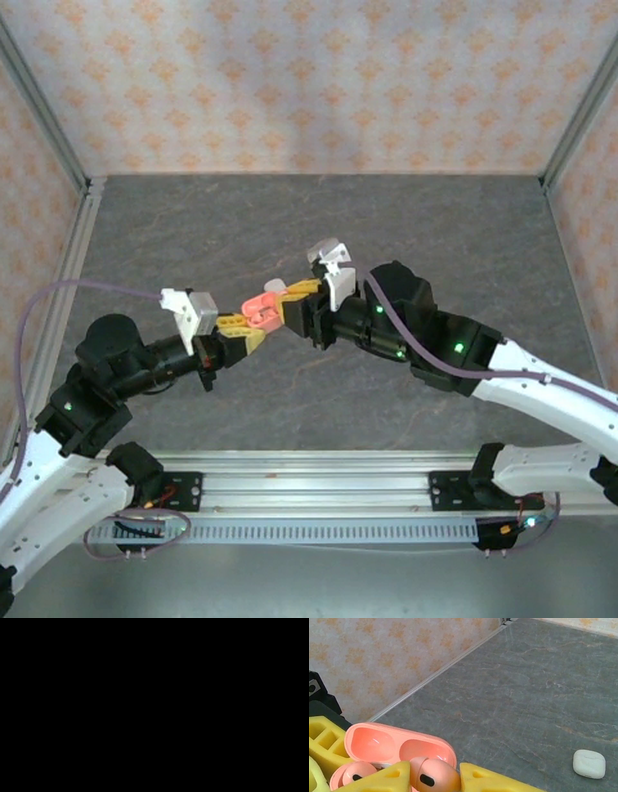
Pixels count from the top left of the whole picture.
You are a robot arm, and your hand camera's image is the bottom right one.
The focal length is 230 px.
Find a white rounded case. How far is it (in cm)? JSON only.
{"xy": [589, 764], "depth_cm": 37.3}
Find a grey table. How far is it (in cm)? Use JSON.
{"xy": [529, 696], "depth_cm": 54.1}
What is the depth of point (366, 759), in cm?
12.1
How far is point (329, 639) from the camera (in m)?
0.58
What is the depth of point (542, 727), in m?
0.47
